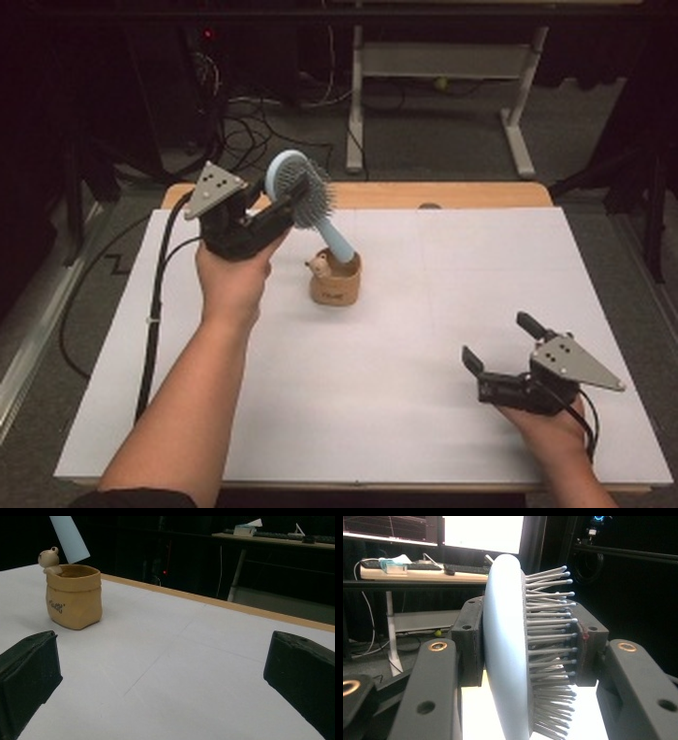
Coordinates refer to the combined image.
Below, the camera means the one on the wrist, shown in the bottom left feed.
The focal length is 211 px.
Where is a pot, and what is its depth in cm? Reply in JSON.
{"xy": [73, 596], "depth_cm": 27.7}
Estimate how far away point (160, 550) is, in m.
1.98
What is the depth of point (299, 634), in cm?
31.8
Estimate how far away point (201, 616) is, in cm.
36.5
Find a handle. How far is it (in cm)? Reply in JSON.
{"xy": [68, 537], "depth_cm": 26.6}
